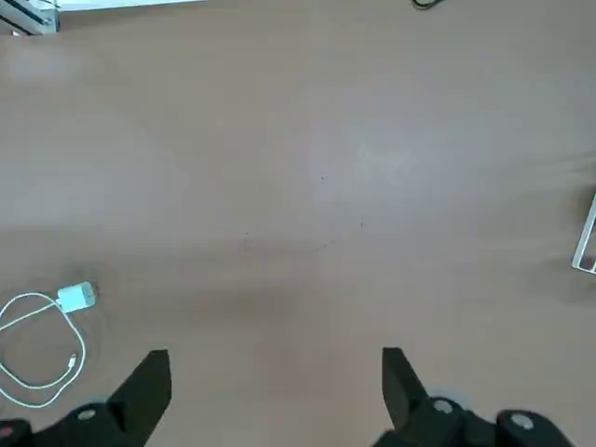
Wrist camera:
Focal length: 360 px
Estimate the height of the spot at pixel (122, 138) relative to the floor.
Approx. 0.0 cm
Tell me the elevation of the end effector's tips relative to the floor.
Approx. 44.8 cm
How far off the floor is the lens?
Approx. 59.9 cm
